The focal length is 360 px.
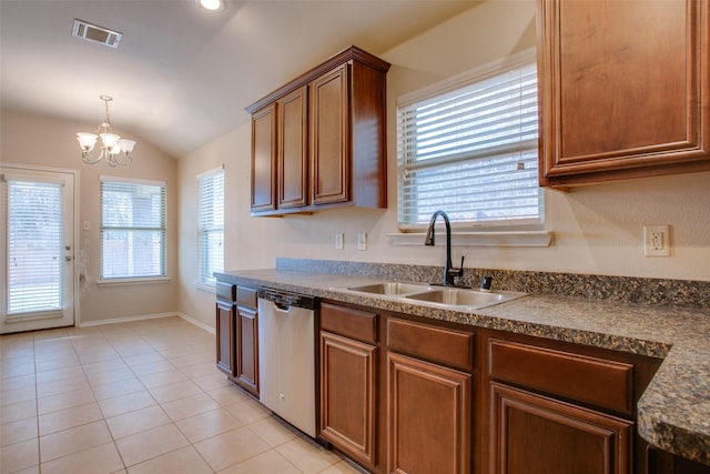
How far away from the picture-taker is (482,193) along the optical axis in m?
2.11

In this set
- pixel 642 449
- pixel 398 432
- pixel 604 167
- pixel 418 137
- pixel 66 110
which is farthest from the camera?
pixel 66 110

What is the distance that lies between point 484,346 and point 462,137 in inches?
51.8

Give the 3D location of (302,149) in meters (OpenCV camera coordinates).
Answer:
(-0.40, -0.66, 2.74)

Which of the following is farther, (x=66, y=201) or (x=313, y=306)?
(x=66, y=201)

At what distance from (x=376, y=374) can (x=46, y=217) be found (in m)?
5.20

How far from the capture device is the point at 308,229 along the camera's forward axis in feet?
10.8

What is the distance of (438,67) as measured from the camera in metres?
2.27

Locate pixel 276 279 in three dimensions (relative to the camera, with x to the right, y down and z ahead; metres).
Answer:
(-0.54, 0.29, 2.54)

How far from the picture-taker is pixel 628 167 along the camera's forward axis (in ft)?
4.30

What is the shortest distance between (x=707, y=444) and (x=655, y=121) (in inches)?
45.2

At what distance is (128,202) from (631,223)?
5.99m

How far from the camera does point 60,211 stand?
4.87 m

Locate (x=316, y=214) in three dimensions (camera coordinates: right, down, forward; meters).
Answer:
(-0.33, -0.19, 3.19)

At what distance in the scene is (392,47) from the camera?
99.4 inches

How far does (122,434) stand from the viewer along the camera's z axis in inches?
90.6

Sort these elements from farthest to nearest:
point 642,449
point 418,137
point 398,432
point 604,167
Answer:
point 418,137, point 398,432, point 604,167, point 642,449

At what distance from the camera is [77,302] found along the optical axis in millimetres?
4977

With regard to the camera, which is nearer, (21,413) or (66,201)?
(21,413)

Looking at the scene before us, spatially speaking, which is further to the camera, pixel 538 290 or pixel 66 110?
pixel 66 110

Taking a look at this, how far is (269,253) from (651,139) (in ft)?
10.5

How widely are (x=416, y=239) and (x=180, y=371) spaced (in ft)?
8.58

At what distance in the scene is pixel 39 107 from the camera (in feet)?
14.5
